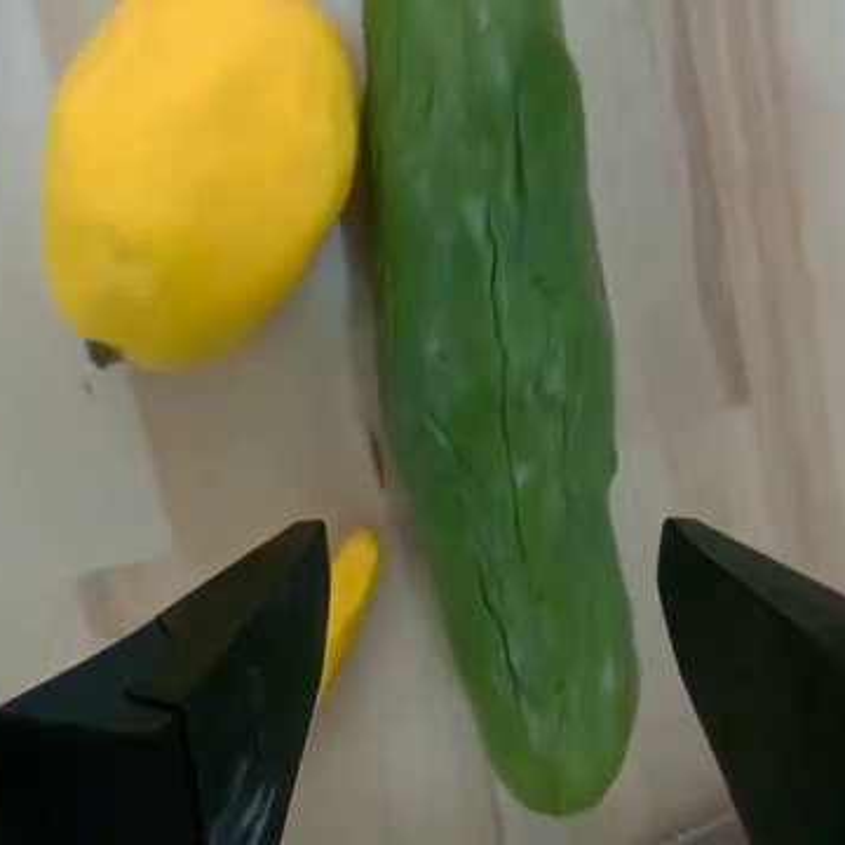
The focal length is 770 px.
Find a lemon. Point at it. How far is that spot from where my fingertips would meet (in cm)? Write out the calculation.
Where the fingertips would meet: at (499, 558), depth ≈ 10.9 cm
Lemon: at (203, 174), depth ≈ 11.5 cm
Ahead = object depth - fingertip depth = 11.5 - 10.9 = 0.6 cm
Right of the fingertips ≈ -4.4 cm
Down from the fingertips ≈ -5.6 cm
Total distance = sqrt(ahead^2 + right^2 + down^2) = sqrt(0.6^2 + (-4.4)^2 + (-5.6)^2) = 7.1 cm
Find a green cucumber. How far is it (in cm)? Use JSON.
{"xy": [501, 402], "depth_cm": 13.2}
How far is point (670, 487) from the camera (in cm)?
17.7
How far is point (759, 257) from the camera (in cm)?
17.7
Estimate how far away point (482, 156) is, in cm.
12.6
